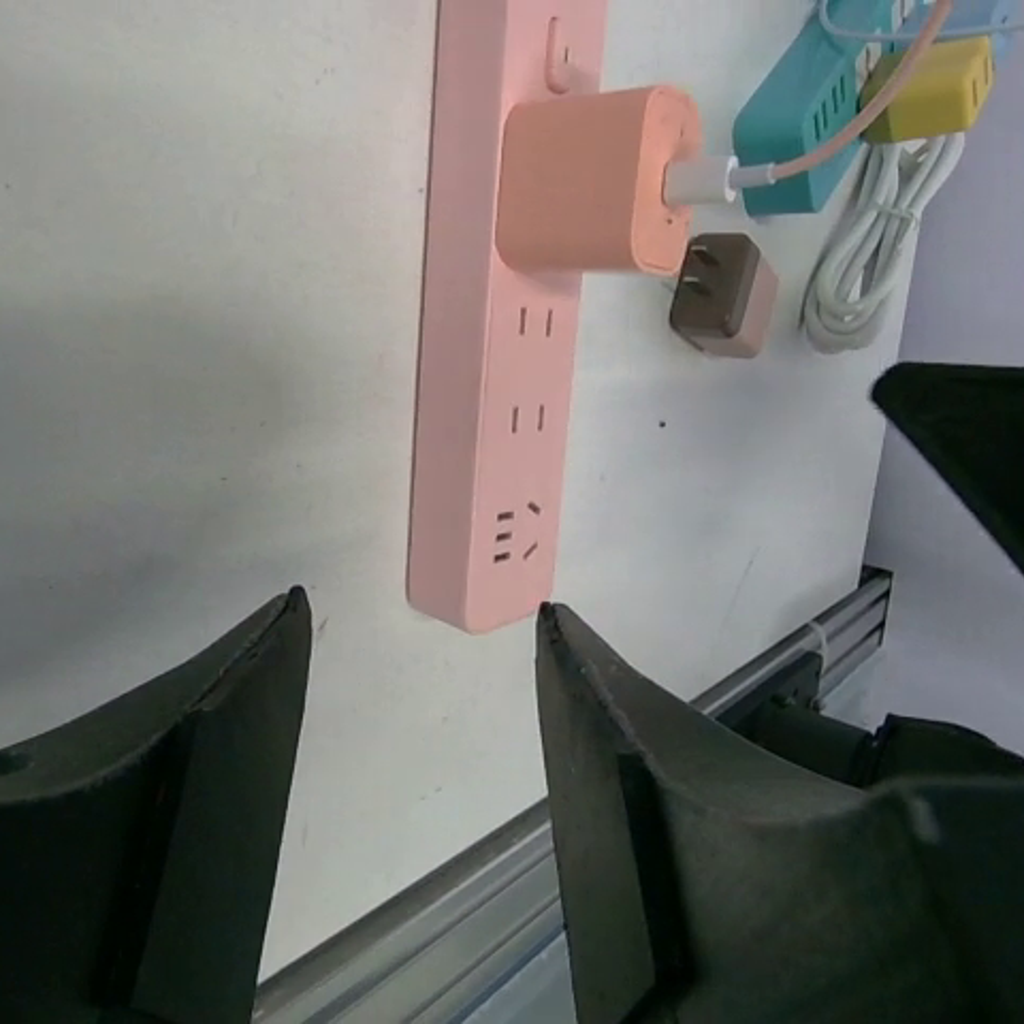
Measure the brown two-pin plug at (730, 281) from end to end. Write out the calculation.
Real size ~ 4.9 cm
Edges: (709, 352), (744, 235)
Apparent size = sqrt((744 - 709)**2 + (352 - 235)**2) = 122 px
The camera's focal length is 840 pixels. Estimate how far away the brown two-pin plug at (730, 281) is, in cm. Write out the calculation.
Depth = focal length * real size / apparent size = 840 * 4.9 / 122 = 33.7 cm
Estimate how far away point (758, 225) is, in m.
0.40
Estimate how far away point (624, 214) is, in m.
0.19
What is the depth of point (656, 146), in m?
0.19
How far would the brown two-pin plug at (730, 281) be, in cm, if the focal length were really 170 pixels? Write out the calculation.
Depth = focal length * real size / apparent size = 170 * 4.9 / 122 = 6.8 cm
